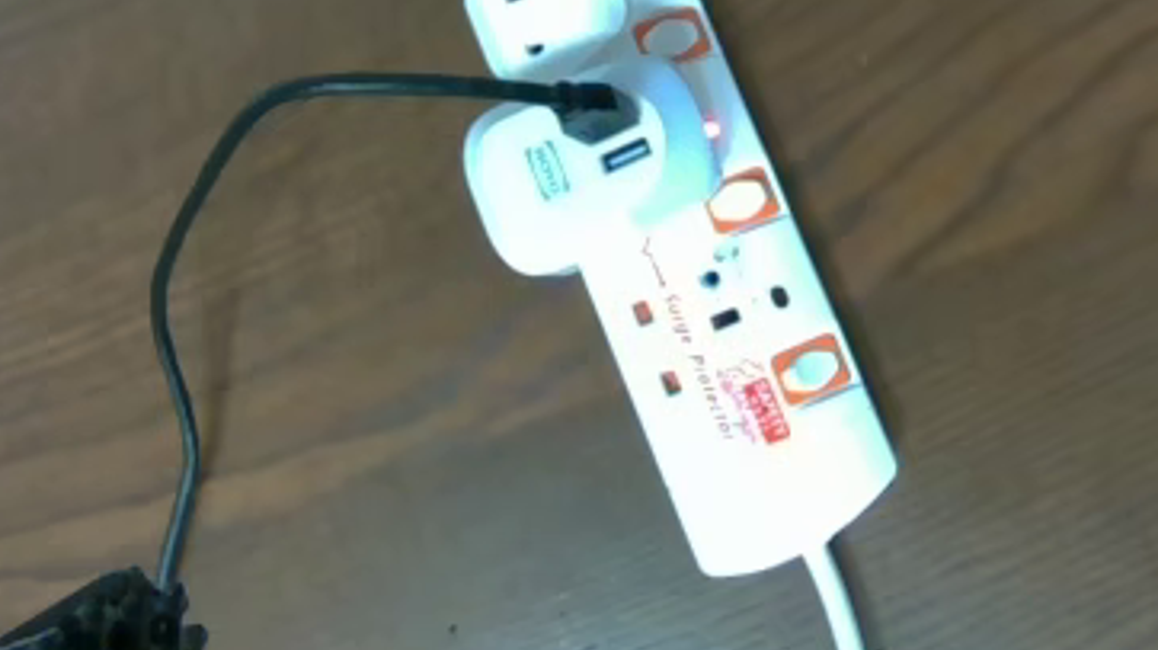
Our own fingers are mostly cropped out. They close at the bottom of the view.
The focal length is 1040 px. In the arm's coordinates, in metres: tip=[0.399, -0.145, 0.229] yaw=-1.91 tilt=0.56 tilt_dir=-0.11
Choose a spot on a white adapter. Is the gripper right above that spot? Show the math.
White adapter: pixel (551, 184)
Where the gripper would land: (757, 450)
Error right in the picture ≈ -0.056 m
Error up in the picture ≈ 0.075 m
Picture right, in the arm's axes = (cos(yaw), sin(yaw)) = (cos(-1.91), sin(-1.91)) = (-0.333, -0.943)
Picture up, in the arm's axes = (-sin(yaw), cos(yaw)) = (0.943, -0.333)
Move = error right · picture right + error up · picture up = -0.056 · (-0.333, -0.943) + 0.075 · (0.943, -0.333) = (0.089, 0.028) m
Target = tip + move = (0.399, -0.145) + (0.089, 0.028) = (0.488, -0.117) m
Length of the move = √(0.089² + 0.028²) = 0.093 m
Lined up (within 0.02 m)? 0.093 ≥ 0.02, so no
